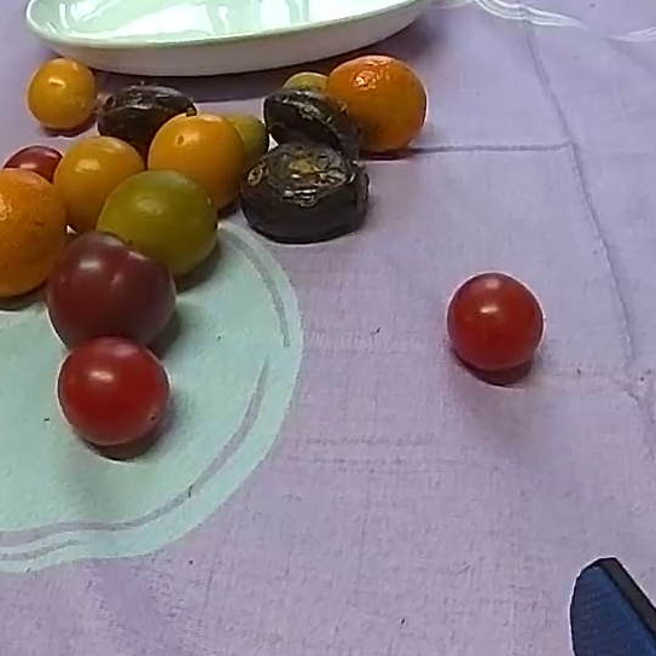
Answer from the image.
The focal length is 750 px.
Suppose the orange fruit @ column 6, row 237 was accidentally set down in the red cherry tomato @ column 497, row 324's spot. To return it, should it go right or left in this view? Left
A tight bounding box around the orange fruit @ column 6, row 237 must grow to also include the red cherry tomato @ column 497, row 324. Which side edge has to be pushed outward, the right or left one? Right
